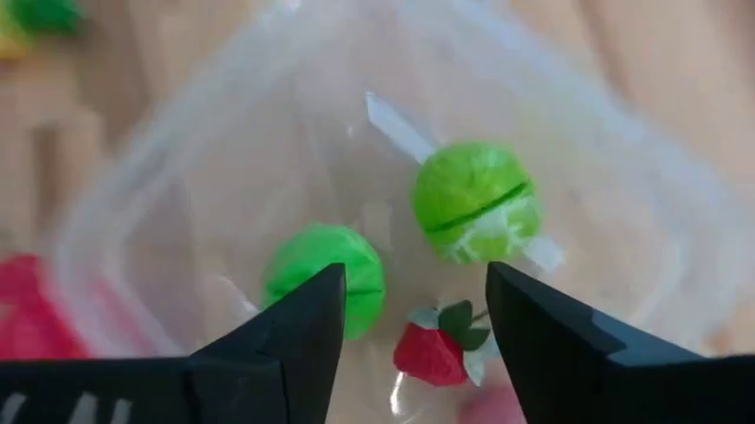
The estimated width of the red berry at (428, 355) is 3 cm.
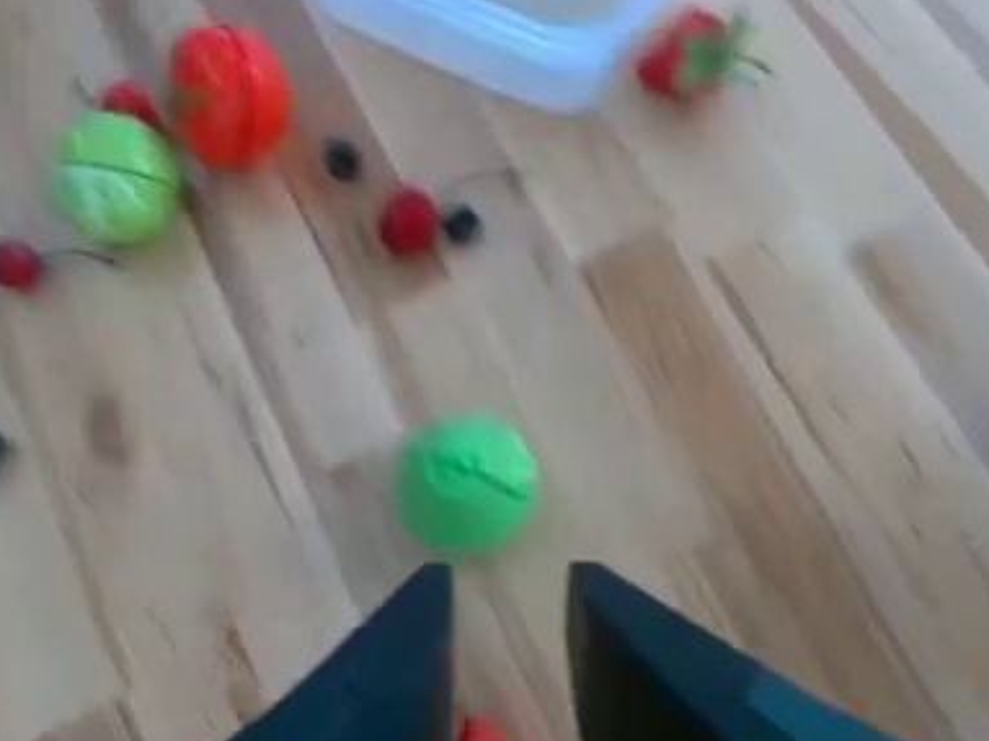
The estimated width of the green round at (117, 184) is 5 cm.
